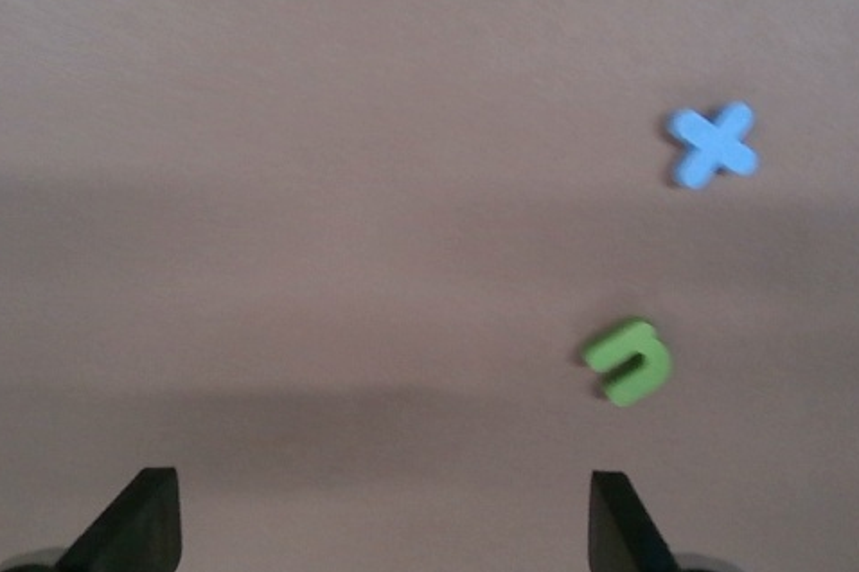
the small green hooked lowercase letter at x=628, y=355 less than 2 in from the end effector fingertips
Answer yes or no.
no
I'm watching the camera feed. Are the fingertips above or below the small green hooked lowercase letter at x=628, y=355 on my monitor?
below
